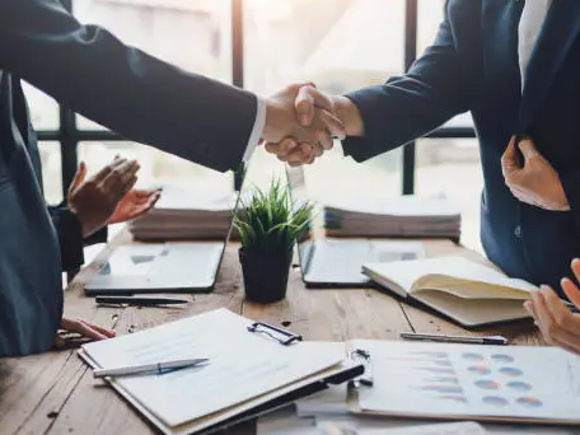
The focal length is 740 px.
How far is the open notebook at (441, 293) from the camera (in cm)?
132.9
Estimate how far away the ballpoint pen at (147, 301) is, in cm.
138.1
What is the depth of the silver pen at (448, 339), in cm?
114.6
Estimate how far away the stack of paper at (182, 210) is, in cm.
194.1
